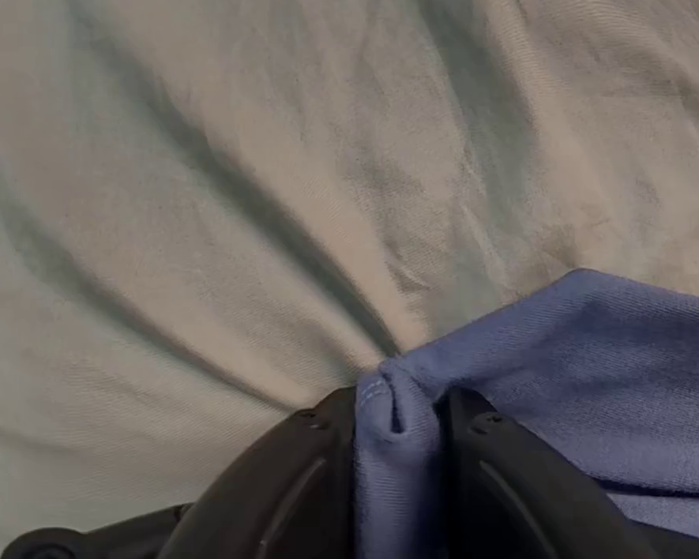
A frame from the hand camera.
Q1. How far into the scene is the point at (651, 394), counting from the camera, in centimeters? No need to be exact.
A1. 9cm

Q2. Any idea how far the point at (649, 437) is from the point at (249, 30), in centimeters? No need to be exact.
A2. 16cm

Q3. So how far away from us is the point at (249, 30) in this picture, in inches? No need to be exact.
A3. 5in

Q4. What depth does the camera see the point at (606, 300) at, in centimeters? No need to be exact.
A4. 9cm

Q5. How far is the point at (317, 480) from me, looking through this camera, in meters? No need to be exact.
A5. 0.08m

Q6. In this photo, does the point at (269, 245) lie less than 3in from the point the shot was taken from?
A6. no

